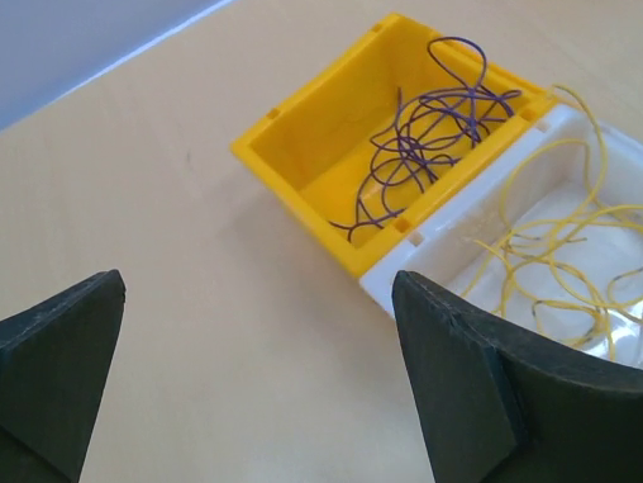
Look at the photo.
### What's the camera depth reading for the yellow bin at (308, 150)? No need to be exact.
13 in

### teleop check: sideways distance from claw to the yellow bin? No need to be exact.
right 1 in

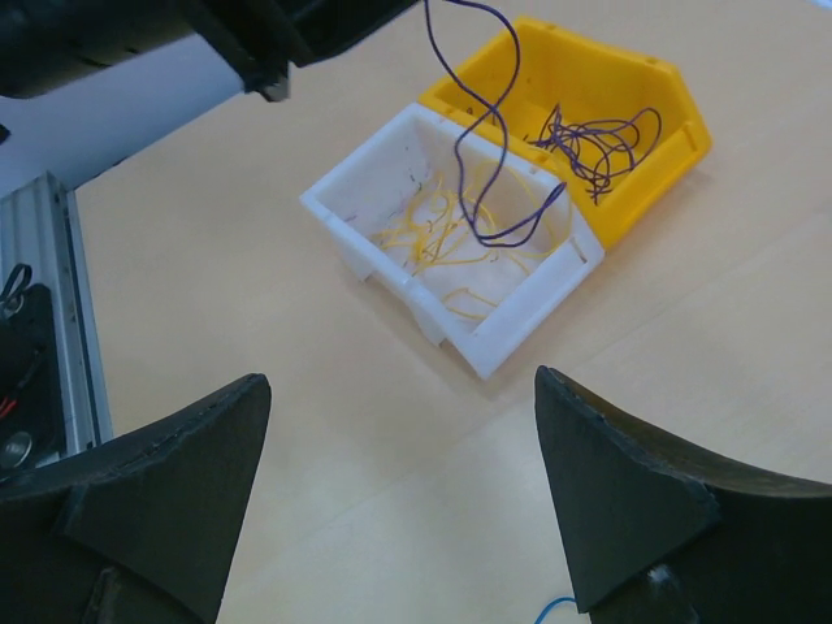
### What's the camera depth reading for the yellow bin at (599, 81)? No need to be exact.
15 in

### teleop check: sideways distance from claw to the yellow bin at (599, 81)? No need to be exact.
right 6 in

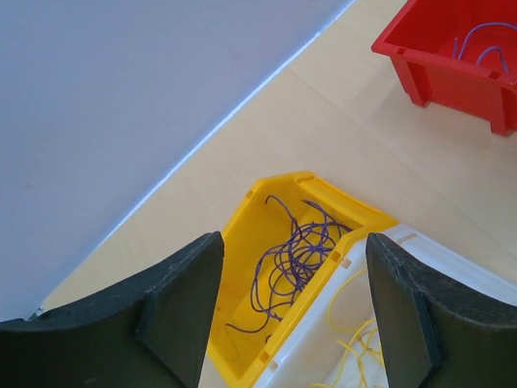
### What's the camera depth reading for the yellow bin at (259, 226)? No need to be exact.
14 in

